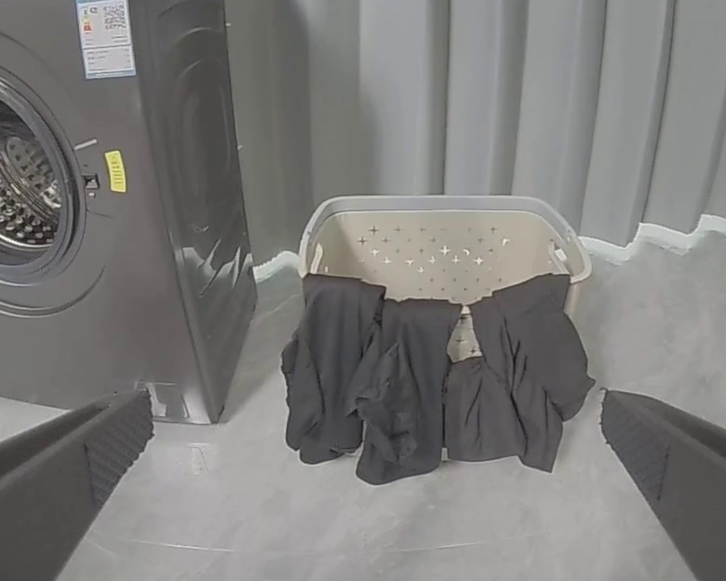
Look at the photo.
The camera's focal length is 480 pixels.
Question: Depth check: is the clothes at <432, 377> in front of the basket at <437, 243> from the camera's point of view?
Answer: yes

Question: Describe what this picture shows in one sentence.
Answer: Two gripper jaws reach toward a pale plastic basket with dark clothes hanging over its rim, next to a dark grey washing machine and in front of a grey curtain.

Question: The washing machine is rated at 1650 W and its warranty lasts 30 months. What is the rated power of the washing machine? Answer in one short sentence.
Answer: The washing machine is rated at 1650 W.

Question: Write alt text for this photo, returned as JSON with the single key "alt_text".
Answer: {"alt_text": "Dark garments draped over the front of a laundry basket beside a front-loading washing machine, with gripper jaws at both lower edges."}

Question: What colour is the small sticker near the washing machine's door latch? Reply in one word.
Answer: Yellow

